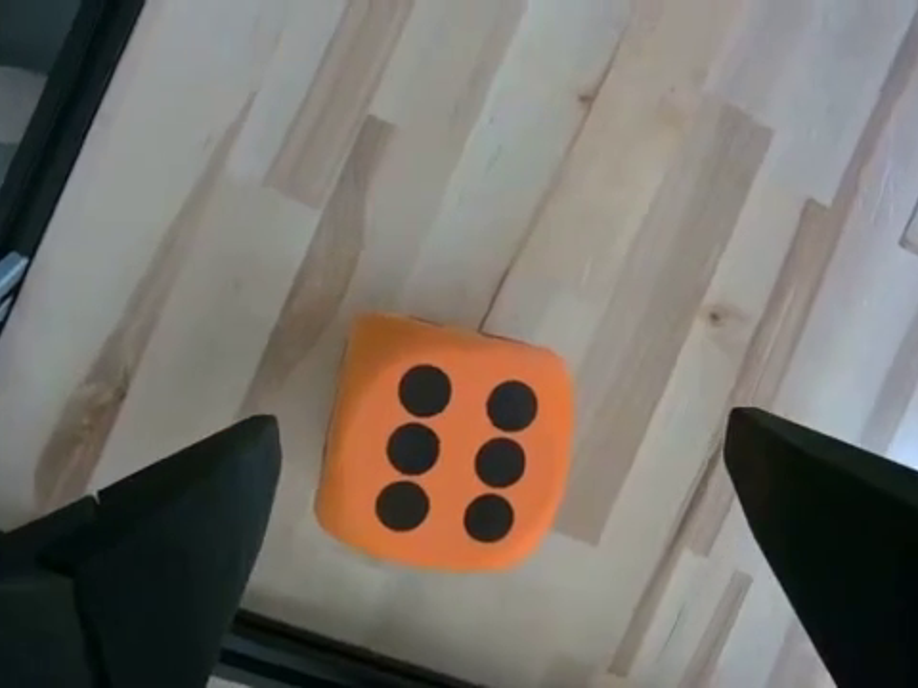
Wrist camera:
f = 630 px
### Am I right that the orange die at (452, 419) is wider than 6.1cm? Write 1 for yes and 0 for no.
1

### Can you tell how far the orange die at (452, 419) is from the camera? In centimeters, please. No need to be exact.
about 20cm

